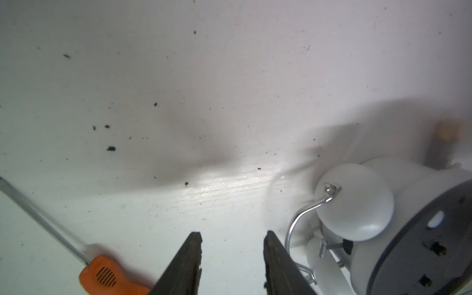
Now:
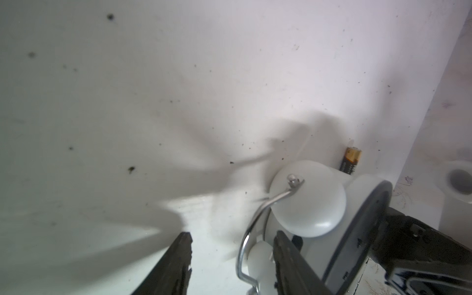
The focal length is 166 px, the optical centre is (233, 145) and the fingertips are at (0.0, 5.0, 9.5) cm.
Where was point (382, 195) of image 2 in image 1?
[469, 193]
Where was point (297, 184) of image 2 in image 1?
[334, 191]
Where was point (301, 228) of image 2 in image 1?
[346, 231]
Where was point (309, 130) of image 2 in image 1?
[360, 126]
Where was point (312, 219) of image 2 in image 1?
[355, 223]
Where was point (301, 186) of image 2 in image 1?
[339, 193]
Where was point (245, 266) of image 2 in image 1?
[303, 256]
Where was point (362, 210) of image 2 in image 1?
[422, 213]
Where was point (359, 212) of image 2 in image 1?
[417, 215]
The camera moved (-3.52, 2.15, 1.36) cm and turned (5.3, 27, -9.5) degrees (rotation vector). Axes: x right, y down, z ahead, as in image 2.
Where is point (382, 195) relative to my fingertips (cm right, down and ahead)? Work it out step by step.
In image 1: (469, 193)
Lens distortion: small, but non-square pixels can throw off triangulation
Depth ≈ 12.5 cm
Right of the camera ≈ 11.3 cm
Down from the camera ≈ 3.6 cm
From the fingertips = (right, down, depth) − fingertips = (11.3, 3.6, 12.5) − (0.0, 5.0, 9.5) = (11.3, -1.4, 3.0) cm
Would the fingertips close on that exact spot? no
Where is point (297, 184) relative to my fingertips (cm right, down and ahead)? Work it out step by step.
In image 1: (334, 191)
Lens distortion: small
Corrected for the turn = (334, 191) rotated by (-5.3, -27, 9.5) degrees = (239, 209)
Shift in x = 239 − 297 = -58 px
Pixels from centre = 239 − 233 = 6 px
Depth = (focal length × move right − pixels from centre × move ahead) ÷ shift = (166 × (-3.52) − 6 × 1.36) ÷ (-58) = (-584.32 − 8.16) ÷ (-58) = -592.48 ÷ (-58) = 10.2 cm
Right of the camera ≈ 4.0 cm
Down from the camera ≈ 2.2 cm
From the fingertips = (right, down, depth) − fingertips = (4.0, 2.2, 10.2) − (0.0, 5.0, 9.5) = (4.0, -2.8, 0.7) cm
Would the fingertips close on that exact spot? no
